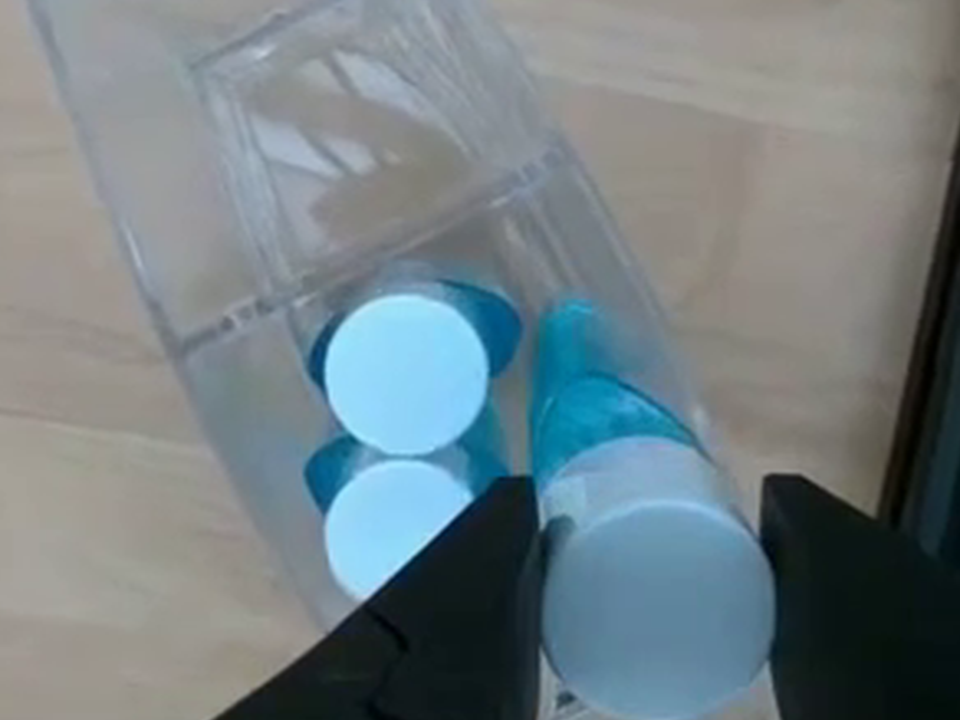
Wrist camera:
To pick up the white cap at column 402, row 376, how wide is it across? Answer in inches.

around 0.9 inches

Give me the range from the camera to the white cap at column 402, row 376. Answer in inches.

around 5.8 inches

